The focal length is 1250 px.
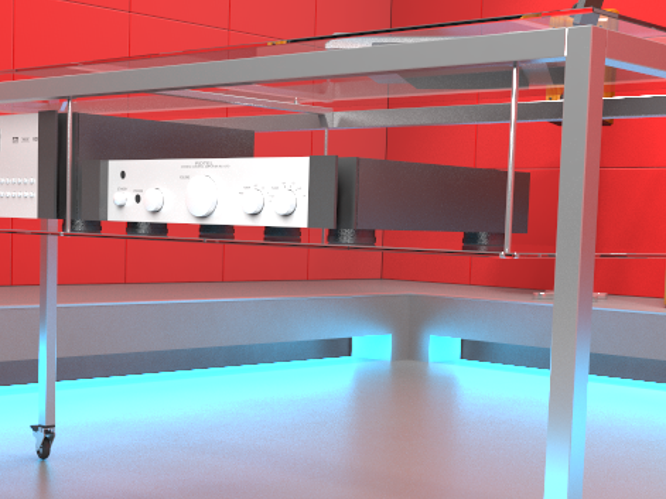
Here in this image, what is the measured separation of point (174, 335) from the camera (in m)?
3.83

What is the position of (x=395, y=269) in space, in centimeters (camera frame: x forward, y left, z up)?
(575, -28, -9)

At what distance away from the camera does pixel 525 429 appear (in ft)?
10.3

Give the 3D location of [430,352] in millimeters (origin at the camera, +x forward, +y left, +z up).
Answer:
(4626, -360, -382)

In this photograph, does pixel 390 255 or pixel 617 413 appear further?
pixel 390 255

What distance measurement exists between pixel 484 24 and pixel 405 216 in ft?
0.99

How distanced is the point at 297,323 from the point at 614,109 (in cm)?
266

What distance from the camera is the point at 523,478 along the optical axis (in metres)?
2.52

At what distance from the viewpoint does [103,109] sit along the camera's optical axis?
218cm

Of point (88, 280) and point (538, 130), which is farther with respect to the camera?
point (538, 130)

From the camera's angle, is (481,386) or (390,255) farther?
(390,255)

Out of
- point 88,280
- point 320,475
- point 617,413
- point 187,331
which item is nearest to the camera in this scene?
point 320,475

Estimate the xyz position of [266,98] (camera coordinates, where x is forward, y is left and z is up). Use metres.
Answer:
(1.90, 0.10, 0.23)

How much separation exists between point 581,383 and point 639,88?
65cm

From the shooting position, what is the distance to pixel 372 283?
5.36 metres

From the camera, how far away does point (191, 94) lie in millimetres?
1764

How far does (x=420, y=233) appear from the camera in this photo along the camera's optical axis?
18.5 feet

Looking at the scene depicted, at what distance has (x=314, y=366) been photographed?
4359mm

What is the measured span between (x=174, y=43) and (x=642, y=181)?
1880 mm

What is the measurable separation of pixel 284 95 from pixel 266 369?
2.47m

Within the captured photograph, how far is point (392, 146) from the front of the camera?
18.9 feet

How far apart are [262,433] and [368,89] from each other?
139 cm

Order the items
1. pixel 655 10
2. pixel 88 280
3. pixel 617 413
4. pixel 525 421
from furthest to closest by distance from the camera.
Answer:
pixel 655 10 > pixel 88 280 > pixel 617 413 > pixel 525 421
